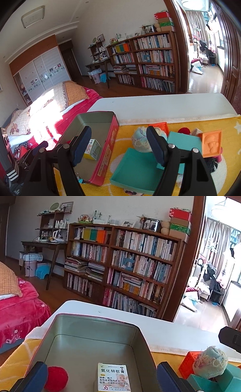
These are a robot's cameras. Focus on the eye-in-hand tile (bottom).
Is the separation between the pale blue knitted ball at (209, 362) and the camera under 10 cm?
no
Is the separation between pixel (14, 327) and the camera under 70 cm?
no
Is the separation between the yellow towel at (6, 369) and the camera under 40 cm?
yes
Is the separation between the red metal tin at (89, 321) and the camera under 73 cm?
yes
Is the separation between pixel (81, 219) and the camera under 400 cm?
yes
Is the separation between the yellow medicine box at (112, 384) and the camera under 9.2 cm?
no
